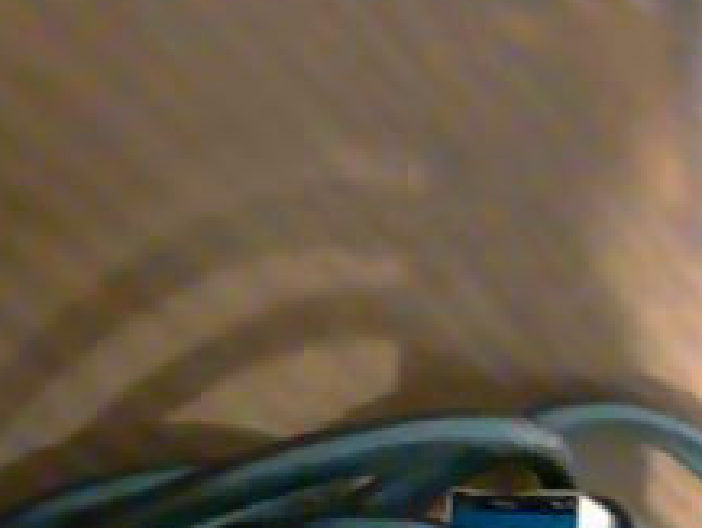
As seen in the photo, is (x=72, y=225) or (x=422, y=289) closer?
(x=72, y=225)

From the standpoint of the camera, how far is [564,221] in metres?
0.117

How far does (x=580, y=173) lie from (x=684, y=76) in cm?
1.4

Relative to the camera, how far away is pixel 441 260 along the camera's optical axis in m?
0.110

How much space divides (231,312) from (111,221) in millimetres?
16

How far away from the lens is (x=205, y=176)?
91mm

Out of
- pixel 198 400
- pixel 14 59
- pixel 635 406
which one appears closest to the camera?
pixel 14 59

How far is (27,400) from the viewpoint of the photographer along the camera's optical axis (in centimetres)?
9.0

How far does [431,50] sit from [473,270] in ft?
0.080

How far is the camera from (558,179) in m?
0.114

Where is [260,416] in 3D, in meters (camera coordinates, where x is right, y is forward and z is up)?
(-0.009, 0.105, -0.015)

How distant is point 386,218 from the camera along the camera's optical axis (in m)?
0.104

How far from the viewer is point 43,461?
9.3cm

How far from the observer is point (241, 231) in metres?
0.095

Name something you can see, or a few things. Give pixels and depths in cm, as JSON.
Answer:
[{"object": "blue-tipped plug", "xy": [525, 516], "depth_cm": 12.2}]

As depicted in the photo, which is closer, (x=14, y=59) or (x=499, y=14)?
(x=14, y=59)

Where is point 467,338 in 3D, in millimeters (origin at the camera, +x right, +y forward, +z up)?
(12, 116, -8)

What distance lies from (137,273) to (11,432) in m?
0.018
